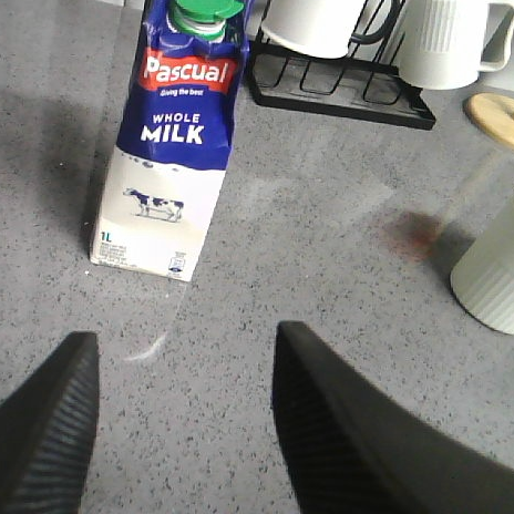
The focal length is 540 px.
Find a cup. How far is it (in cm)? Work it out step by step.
Position in the image: (503, 280)
Edges: (502, 208), (502, 331)
Size in the image = 331 - 208 = 123 px
True size: about 9.7 cm
Distance = focal length * true size / size in the image = 540 * 9.7 / 123 = 42.6 cm
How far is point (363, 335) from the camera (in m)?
0.399
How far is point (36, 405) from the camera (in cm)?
8.5
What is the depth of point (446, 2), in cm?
54.4
